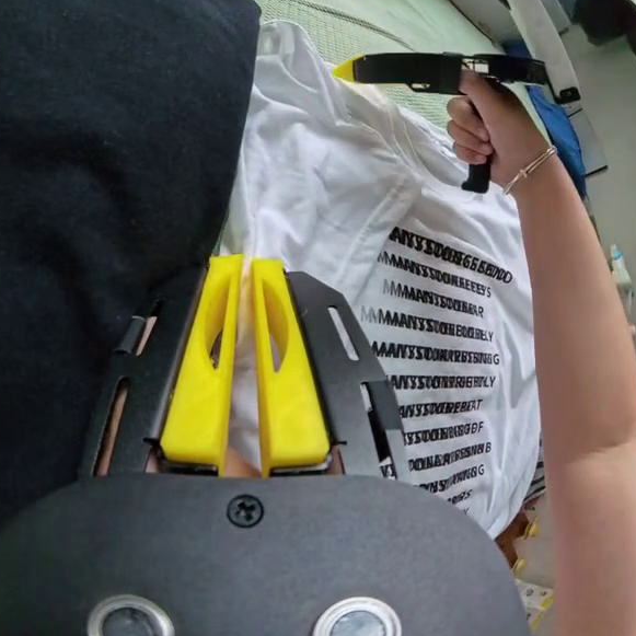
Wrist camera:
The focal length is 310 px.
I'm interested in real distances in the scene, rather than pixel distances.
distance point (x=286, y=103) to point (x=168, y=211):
0.205 meters
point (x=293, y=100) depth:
0.267 meters
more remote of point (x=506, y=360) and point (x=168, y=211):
Point (x=506, y=360)
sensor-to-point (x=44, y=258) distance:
0.091 meters
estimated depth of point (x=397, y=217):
0.368 meters
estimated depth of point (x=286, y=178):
0.259 meters
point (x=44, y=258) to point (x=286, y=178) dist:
0.215 meters
